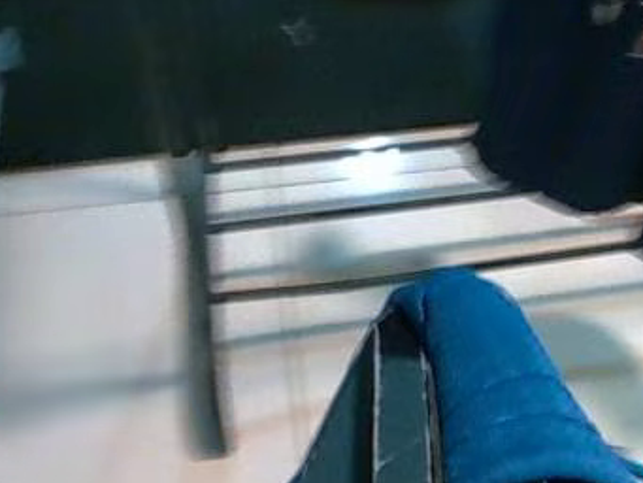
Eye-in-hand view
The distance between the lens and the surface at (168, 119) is 66.5 cm.
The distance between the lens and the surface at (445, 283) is 10.4 cm.
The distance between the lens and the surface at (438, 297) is 10.3 cm.
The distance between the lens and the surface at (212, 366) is 92.6 cm.
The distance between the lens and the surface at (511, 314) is 9.6 cm.
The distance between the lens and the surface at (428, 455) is 7.6 cm.
